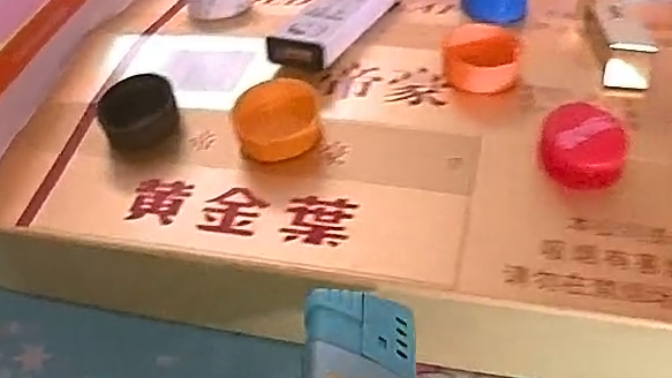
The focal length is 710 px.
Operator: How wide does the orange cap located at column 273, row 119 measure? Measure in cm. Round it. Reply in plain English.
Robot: The width across the orange cap located at column 273, row 119 works out to 3 centimetres.
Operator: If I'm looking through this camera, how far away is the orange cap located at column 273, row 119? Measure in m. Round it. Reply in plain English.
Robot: The camera sees the orange cap located at column 273, row 119 at a depth of 0.23 metres.
